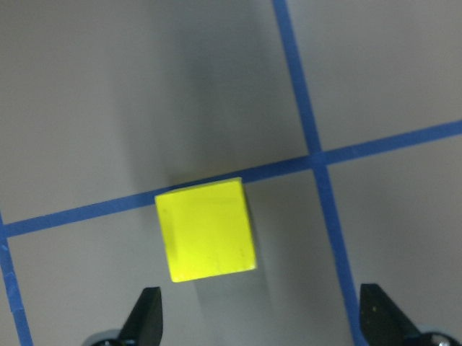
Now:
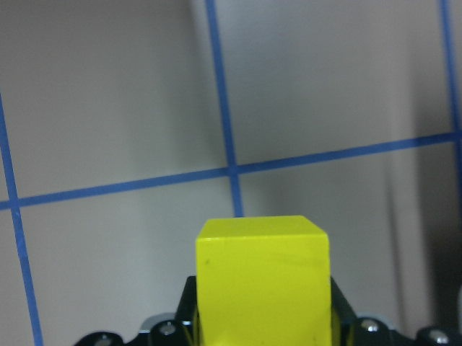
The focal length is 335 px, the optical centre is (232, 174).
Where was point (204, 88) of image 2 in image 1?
[262, 40]
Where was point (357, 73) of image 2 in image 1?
out of view
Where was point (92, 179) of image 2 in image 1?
[107, 188]
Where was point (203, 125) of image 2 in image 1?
[265, 96]
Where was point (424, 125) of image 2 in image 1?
out of view
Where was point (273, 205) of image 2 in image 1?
[379, 209]
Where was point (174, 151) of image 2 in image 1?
[224, 137]
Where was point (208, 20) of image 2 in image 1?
out of view
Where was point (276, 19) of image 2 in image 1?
out of view
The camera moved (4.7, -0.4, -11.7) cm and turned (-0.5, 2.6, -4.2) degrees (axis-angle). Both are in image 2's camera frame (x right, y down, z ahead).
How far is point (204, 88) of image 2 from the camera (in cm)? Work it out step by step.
Match in image 1: (262, 40)
Lens distortion: small
Corrected for the turn = (262, 40) rotated by (0.5, -2.6, 4.2) degrees = (257, 39)
Parallax in x = 257 - 204 = 53 px
Pixels from centre = 257 - 232 = 25 px
Depth = (focal length * move right - pixels from centre * move ahead) / parallax = (335 * 4.7 - 25 * (-11.7)) / 53 = (1574.5 - (-292.5)) / 53 = 1867 / 53 = 35.2 cm
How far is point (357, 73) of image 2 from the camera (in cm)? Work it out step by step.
Match in image 1: out of view, so can't triangulate
Depth ≈ 35.3 cm
